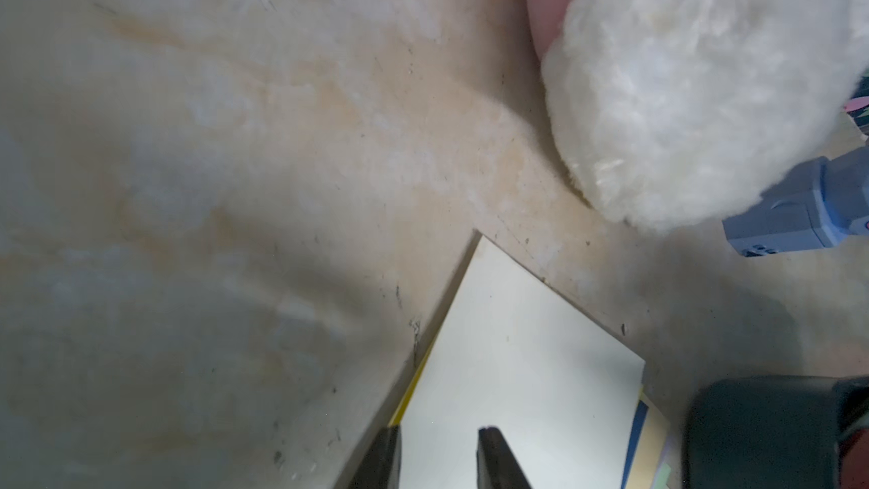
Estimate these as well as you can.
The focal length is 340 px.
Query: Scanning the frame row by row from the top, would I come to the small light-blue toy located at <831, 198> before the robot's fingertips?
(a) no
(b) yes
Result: (b) yes
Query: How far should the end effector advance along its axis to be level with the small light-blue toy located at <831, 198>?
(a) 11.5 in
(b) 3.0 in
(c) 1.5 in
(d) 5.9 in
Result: (d) 5.9 in
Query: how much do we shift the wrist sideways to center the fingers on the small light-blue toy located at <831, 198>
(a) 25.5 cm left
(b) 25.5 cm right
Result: (b) 25.5 cm right
